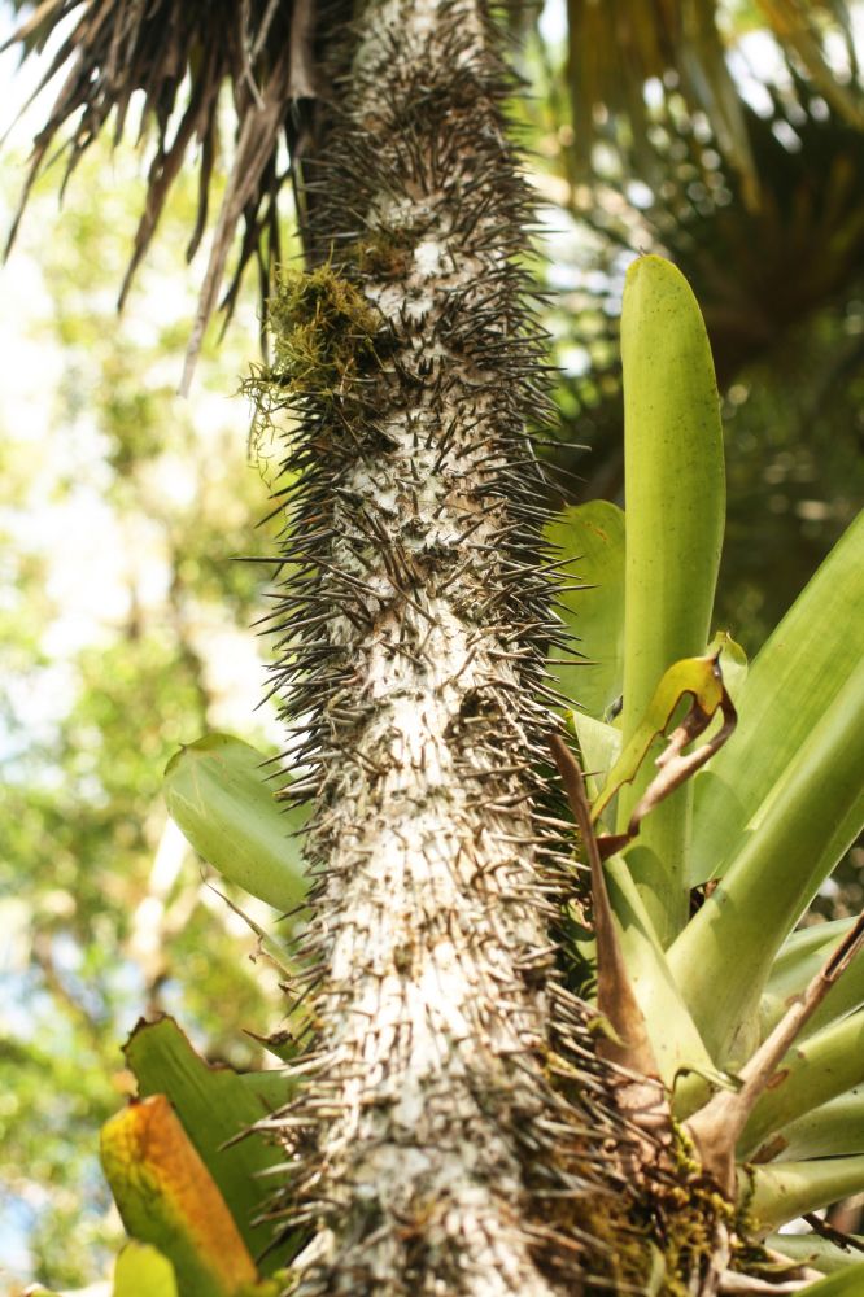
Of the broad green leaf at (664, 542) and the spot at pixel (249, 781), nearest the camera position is the broad green leaf at (664, 542).
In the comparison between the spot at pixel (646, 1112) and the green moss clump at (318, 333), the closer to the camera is the spot at pixel (646, 1112).
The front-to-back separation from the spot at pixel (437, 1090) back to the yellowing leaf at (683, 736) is 0.130 meters.
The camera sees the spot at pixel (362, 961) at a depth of 0.800 meters.
